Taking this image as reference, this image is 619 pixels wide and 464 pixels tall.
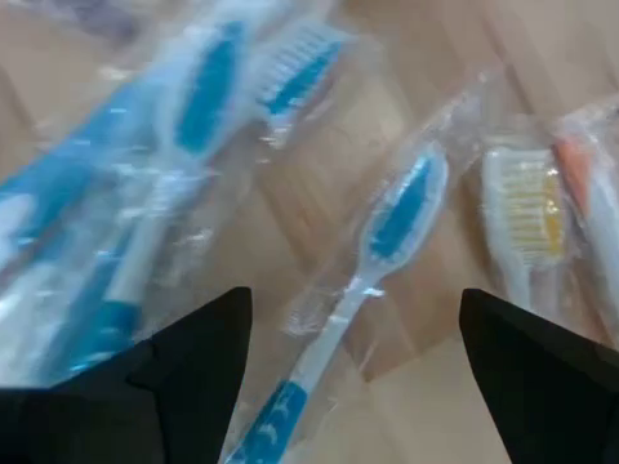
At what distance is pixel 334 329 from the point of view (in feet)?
0.366

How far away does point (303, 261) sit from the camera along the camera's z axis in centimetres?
11.1

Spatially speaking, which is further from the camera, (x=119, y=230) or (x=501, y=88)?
(x=501, y=88)

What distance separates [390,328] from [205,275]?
0.167ft

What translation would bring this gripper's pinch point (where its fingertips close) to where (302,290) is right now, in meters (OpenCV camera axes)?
(-0.015, -0.003, 0.002)

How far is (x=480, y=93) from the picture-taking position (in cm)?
11.3

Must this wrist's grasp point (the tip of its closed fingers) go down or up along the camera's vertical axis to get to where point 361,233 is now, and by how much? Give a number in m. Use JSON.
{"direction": "up", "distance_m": 0.018}

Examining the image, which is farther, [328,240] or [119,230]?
[328,240]

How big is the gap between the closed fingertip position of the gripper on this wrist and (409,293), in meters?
0.015

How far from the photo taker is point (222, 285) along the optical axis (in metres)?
0.110

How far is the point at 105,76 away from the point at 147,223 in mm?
46

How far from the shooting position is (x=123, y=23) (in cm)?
10.7

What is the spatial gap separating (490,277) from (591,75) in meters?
0.063

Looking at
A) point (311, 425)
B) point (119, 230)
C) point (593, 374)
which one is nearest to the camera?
point (593, 374)

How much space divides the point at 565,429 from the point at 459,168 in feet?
0.222

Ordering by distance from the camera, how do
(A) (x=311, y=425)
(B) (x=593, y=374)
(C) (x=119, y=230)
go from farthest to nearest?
(A) (x=311, y=425), (C) (x=119, y=230), (B) (x=593, y=374)

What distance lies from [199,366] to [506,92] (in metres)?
0.104

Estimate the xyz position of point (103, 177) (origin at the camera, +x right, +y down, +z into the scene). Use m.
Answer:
(-0.045, -0.012, 0.091)

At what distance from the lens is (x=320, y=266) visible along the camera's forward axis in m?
0.111

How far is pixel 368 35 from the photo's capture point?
112 mm

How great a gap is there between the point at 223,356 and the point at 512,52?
0.355 feet

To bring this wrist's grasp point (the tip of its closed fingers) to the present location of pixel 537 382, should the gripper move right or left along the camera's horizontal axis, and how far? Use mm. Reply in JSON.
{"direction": "right", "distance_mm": 28}

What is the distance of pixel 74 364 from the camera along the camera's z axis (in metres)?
0.089

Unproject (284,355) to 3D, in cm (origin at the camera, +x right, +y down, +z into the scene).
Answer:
(-0.7, 3.3, 11.1)

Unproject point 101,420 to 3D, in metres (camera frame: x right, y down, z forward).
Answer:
(-0.023, 0.021, 0.046)

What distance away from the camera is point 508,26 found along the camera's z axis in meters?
0.113

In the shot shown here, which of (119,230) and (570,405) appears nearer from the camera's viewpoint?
(570,405)
